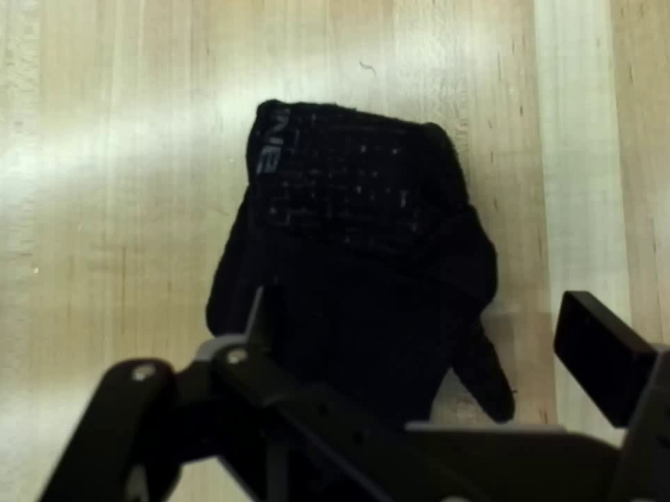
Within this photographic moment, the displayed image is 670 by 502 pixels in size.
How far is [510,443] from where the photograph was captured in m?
0.091

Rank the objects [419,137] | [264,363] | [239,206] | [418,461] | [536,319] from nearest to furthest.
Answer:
[418,461] → [264,363] → [419,137] → [536,319] → [239,206]

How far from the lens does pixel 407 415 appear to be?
0.565 feet

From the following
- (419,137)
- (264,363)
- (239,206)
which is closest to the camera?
(264,363)

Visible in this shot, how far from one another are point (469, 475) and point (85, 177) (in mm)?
203

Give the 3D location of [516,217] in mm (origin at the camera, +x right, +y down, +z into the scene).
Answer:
(68, -12, 191)

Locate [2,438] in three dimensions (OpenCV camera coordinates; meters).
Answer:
(-0.141, 0.080, 0.216)

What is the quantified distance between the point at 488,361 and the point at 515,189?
0.211 ft

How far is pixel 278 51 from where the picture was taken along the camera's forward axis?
211 millimetres

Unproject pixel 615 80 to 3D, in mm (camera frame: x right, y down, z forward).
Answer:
(103, -63, 190)

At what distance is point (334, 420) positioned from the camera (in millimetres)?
87

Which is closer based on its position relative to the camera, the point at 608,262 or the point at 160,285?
the point at 608,262

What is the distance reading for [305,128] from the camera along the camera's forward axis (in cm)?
17.5

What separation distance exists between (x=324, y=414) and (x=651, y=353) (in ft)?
0.286

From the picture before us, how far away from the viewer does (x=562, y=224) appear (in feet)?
0.618

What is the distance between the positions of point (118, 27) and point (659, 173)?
0.742ft

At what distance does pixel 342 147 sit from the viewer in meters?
0.167

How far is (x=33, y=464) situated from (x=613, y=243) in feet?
0.805

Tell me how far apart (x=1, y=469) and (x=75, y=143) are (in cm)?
14.2

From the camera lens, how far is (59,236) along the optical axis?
220mm

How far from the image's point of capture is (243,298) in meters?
0.183

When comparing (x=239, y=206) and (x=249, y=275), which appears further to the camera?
(x=239, y=206)

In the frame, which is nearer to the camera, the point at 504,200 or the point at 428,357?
the point at 428,357
